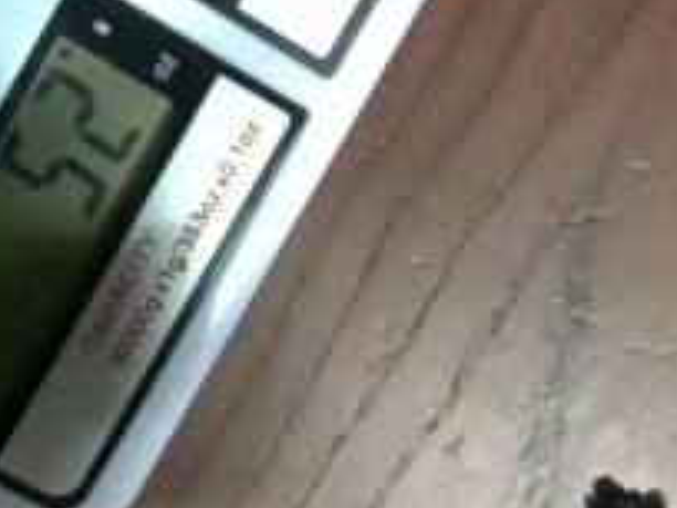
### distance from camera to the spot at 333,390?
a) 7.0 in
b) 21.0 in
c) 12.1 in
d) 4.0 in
a

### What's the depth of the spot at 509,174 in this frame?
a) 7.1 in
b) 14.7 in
a

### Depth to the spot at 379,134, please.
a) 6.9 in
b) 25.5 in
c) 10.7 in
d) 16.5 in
a

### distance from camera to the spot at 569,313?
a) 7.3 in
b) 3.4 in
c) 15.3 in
a

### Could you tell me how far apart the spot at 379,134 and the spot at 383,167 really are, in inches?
0.2 in

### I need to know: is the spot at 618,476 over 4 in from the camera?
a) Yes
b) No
a

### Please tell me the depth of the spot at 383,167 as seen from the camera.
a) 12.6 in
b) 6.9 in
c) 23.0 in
b

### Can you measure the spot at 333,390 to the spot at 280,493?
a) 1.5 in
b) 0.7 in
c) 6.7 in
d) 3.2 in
b

